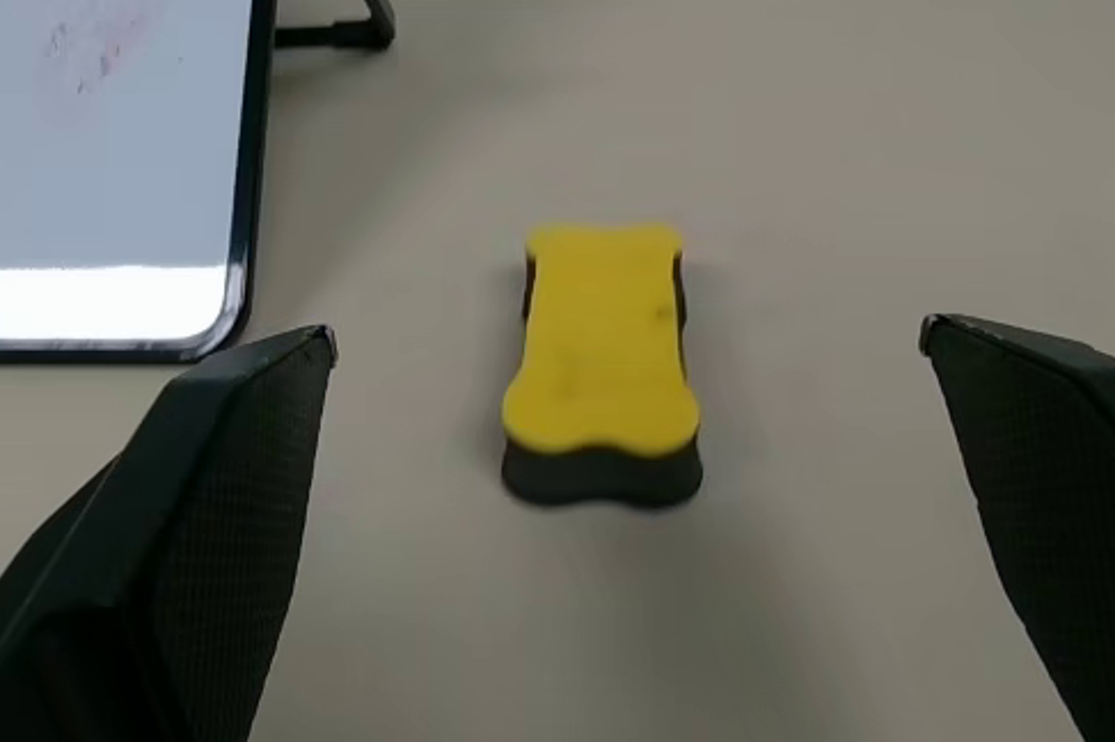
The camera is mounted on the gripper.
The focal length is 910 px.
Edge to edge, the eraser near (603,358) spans 4 centimetres.
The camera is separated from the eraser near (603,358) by 20 centimetres.
